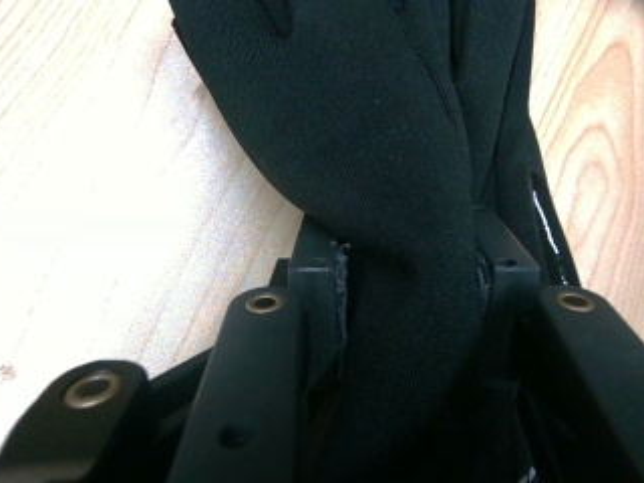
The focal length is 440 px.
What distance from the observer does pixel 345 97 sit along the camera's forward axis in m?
0.08

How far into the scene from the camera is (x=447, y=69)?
8.7cm

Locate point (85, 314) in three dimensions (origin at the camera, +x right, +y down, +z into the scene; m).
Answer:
(-0.055, 0.017, 0.107)

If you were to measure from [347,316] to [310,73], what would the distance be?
1.89 inches

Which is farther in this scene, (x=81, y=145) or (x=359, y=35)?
(x=81, y=145)

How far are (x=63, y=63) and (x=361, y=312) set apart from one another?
109 mm

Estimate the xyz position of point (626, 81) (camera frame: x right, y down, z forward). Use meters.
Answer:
(0.107, -0.056, 0.142)

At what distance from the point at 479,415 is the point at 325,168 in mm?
58

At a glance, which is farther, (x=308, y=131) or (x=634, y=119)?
(x=634, y=119)

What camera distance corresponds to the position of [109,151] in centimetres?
12.0

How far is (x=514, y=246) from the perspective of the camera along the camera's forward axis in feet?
0.27

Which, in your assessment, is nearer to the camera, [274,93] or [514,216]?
[274,93]

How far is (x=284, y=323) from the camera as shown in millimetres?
71

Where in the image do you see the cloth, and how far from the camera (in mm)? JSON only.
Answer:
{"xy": [381, 172], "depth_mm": 82}

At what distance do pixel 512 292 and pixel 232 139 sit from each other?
0.276ft

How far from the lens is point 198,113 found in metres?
0.12

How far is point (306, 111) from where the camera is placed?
3.27 inches

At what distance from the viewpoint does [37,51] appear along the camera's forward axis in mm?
128
